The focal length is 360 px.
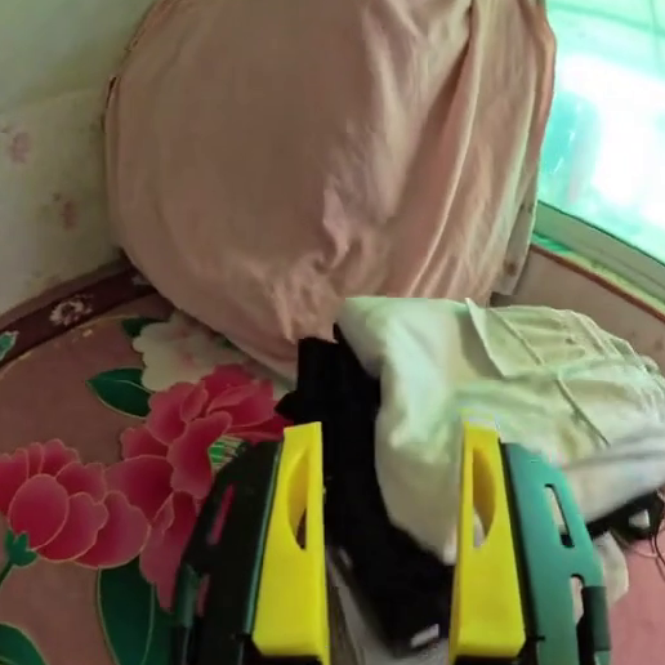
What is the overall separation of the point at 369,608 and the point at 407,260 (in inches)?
21.82

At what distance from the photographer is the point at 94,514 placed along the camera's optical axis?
46.9 cm

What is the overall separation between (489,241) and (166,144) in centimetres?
76.3

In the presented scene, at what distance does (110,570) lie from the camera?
387 millimetres

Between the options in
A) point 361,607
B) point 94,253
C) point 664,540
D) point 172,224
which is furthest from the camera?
point 94,253

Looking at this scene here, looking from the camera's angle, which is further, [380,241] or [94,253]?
[94,253]

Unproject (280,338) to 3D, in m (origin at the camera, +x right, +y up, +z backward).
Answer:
(-0.101, -0.009, -0.716)

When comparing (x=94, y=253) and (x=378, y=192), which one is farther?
(x=94, y=253)

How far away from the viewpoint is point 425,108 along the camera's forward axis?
0.65 meters

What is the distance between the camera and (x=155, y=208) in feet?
2.82

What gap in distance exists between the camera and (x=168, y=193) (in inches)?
32.26

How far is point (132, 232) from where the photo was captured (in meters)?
0.94

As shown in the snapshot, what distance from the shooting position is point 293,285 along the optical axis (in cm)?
68.8

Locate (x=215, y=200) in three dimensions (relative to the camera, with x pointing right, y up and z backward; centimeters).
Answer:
(-24.8, 28.6, -75.6)

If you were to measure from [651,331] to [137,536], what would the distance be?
1.11 m

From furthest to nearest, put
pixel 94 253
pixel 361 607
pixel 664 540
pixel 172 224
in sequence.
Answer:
pixel 94 253 > pixel 172 224 > pixel 664 540 > pixel 361 607

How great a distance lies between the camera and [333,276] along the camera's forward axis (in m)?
0.68

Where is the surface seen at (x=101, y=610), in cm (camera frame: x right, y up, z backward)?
(-32.9, -33.1, -33.5)

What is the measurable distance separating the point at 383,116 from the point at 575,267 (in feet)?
1.83

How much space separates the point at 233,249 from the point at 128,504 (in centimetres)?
51.3

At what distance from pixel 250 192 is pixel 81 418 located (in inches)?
21.59

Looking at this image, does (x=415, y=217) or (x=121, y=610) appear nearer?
(x=121, y=610)

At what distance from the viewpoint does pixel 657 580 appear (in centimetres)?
33.4
